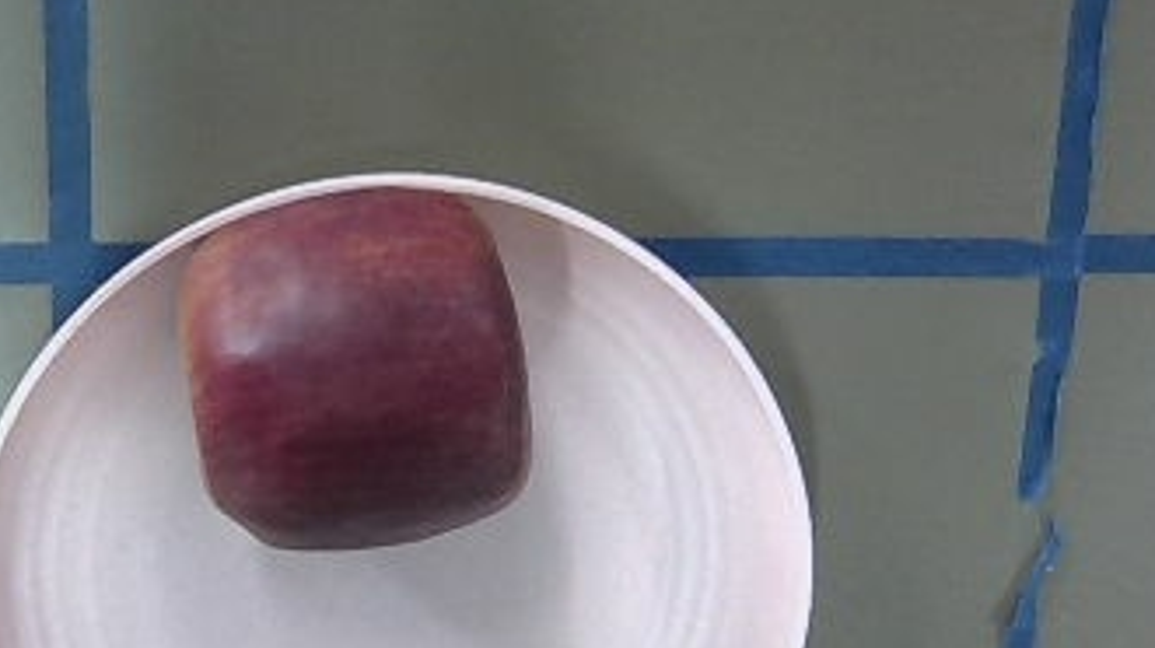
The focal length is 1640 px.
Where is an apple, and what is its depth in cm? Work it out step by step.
Pixel: (348, 320)
Edge pixels: (328, 195), (384, 545)
Size in pixels = √((384 − 328)² + (545 − 195)²) = 354 px
Real size ≈ 7.2 cm
Depth = focal length × real size / size in pixels = 1640 × 7.2 / 354 = 33.4 cm
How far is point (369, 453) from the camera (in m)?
0.316
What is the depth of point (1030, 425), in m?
0.413
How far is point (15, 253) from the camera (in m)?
0.382
